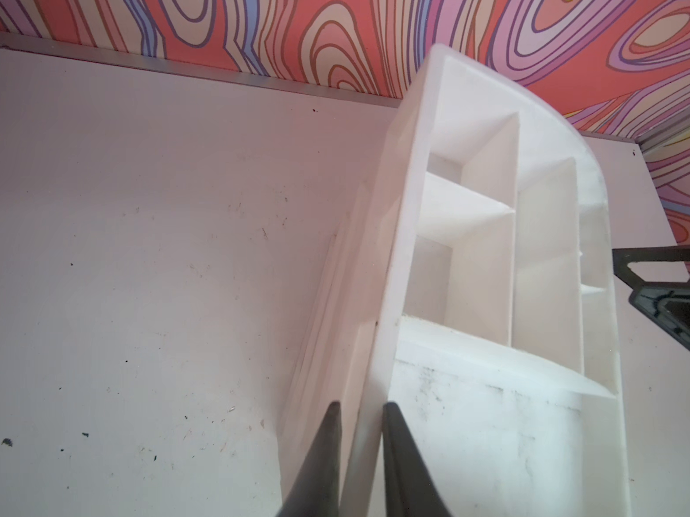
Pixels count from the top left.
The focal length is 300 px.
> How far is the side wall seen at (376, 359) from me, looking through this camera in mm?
89
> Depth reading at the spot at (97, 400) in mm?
293
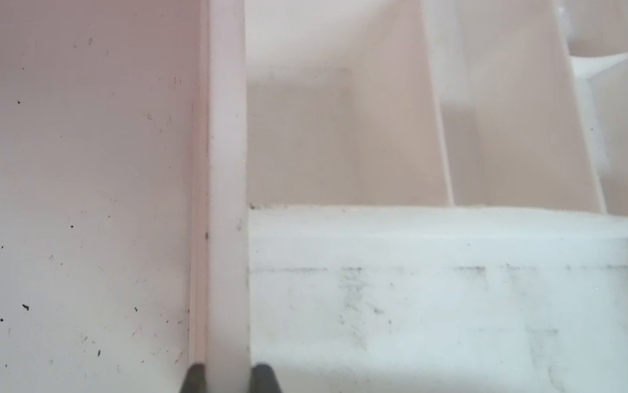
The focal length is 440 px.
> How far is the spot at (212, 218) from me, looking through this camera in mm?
93
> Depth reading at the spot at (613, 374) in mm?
185
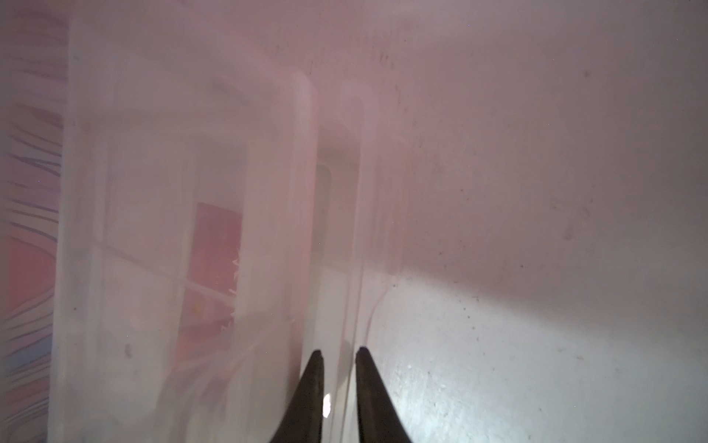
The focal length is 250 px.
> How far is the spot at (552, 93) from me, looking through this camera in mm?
108
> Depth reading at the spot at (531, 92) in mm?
111
